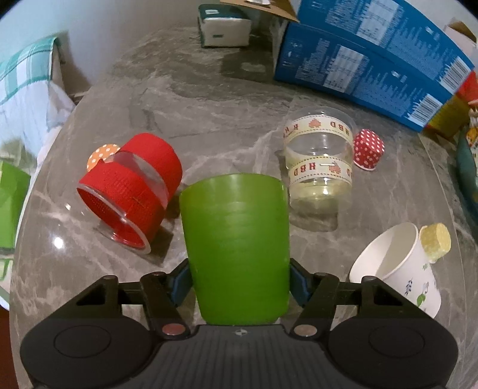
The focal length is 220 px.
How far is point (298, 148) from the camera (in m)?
0.175
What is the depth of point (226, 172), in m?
0.212
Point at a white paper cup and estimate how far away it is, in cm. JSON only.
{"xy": [397, 266], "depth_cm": 12.2}
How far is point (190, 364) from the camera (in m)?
0.045
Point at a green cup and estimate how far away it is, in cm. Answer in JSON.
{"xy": [236, 248], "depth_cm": 11.1}
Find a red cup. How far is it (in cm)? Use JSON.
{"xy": [131, 191], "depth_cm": 12.2}
